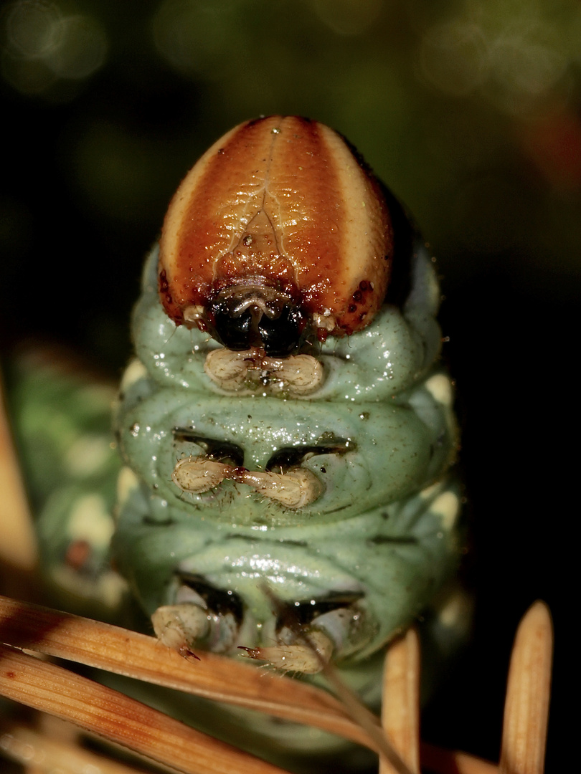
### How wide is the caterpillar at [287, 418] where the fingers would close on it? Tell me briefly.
Around 0.007m across.

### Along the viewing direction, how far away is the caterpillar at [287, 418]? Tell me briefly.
The depth is 0.028m.

